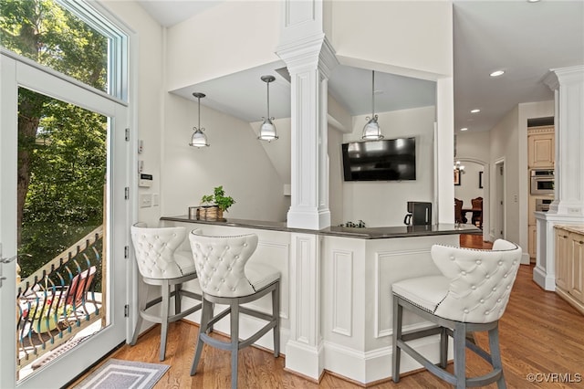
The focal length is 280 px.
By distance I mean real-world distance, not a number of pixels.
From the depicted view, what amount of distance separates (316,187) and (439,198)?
1170mm

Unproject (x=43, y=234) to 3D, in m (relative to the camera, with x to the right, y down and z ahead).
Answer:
(-1.61, 0.26, 1.83)

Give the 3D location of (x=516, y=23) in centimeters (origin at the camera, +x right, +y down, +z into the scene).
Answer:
(226, -172, 283)

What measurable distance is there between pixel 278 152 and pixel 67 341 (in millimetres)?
3624

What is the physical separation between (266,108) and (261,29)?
1346 millimetres

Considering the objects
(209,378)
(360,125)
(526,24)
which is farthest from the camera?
(360,125)

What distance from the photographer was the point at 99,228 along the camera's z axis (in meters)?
2.29

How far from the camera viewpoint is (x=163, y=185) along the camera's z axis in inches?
117

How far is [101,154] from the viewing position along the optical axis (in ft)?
7.57

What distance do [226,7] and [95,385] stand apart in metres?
3.23

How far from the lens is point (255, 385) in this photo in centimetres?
193

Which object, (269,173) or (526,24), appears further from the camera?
(269,173)

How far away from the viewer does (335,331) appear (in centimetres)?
207

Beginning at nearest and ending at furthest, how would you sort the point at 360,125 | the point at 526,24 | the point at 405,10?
the point at 405,10 < the point at 526,24 < the point at 360,125

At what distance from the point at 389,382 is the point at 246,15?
316 centimetres

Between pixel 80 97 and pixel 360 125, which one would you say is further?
pixel 360 125

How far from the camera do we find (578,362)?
2.20 m

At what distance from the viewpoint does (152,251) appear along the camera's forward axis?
2266mm

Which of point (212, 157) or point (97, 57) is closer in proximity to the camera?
point (97, 57)

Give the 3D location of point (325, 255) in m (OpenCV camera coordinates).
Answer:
(0.25, 0.46, 2.12)

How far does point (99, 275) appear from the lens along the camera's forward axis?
2.29 meters

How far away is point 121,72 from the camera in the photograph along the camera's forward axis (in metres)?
2.50

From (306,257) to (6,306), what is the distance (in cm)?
179
